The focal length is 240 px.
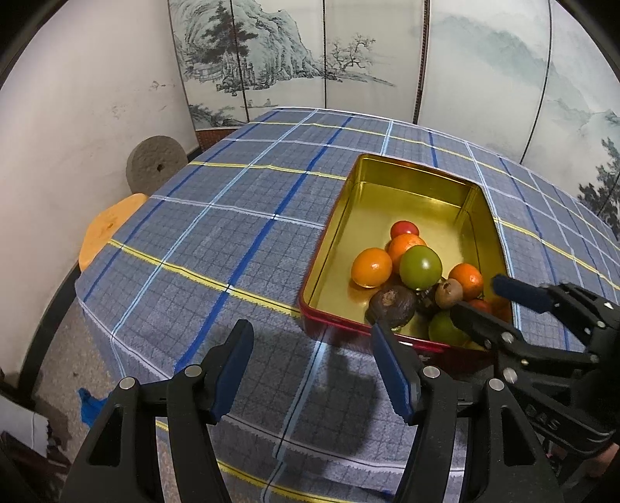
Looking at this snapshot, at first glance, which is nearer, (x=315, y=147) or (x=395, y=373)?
(x=395, y=373)

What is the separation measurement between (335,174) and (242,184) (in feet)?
0.467

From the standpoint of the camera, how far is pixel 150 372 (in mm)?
165

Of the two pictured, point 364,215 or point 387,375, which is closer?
point 387,375

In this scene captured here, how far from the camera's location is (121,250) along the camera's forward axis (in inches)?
10.49

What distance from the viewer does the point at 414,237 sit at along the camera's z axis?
20.7cm

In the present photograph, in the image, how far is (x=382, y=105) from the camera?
2.680 ft

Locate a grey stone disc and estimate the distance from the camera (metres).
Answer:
[155, 165], 1.205 metres

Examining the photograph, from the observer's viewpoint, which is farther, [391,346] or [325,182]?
[325,182]

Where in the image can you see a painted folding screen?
(310, 58)

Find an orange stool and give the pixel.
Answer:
[105, 228]

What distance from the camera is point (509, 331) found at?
0.307 ft

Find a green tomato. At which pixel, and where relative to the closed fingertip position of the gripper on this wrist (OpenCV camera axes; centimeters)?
[421, 267], offset (8.6, -3.0, 4.1)

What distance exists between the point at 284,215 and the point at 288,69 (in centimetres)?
112.1

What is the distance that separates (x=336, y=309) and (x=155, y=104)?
173.1cm

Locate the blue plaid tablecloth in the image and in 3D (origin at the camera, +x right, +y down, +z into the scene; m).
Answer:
(233,232), at (-0.093, -0.034, 0.274)

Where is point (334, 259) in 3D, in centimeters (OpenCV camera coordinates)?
(2.5, -0.2, 24.3)

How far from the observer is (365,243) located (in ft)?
0.837

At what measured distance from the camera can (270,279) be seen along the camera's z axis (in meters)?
0.231

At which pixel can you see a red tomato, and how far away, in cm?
(404, 229), 23.0 cm

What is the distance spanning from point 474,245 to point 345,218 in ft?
0.561

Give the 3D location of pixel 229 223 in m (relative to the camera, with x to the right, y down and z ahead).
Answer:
(-0.102, -0.047, 0.284)

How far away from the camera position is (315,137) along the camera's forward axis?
43.7cm
